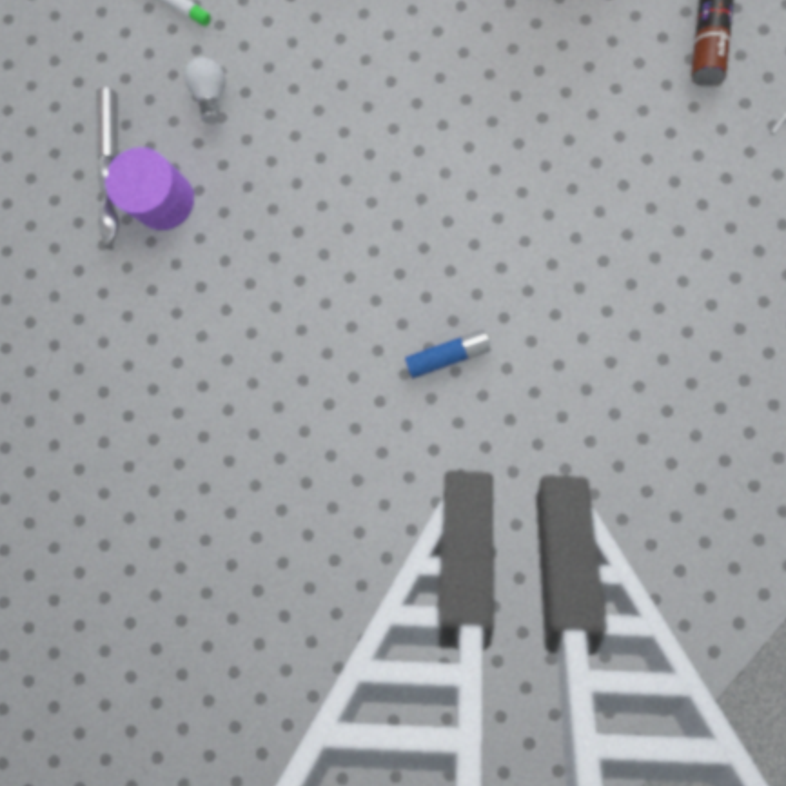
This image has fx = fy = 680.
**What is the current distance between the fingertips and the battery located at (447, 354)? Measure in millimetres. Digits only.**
301

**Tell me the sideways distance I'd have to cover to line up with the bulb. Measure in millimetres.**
left 173

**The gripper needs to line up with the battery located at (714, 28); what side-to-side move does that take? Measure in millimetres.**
right 131

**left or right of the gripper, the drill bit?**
left

